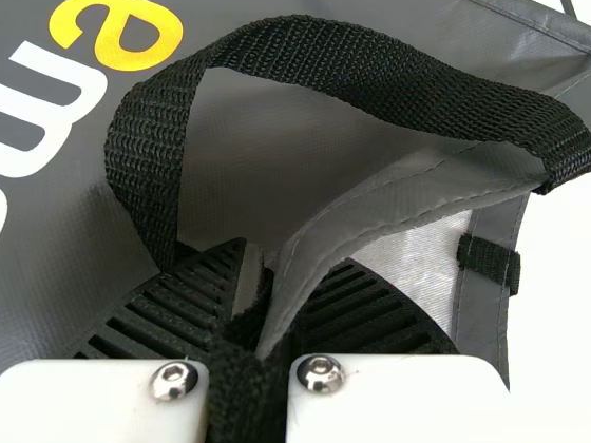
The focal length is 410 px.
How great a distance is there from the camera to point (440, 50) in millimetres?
311

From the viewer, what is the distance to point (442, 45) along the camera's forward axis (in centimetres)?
31.2

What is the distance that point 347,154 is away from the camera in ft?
0.762

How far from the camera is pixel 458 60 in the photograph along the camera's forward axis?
1.027 feet

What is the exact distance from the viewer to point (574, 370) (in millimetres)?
299

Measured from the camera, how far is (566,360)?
30.0 centimetres

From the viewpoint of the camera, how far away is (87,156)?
20.7 centimetres
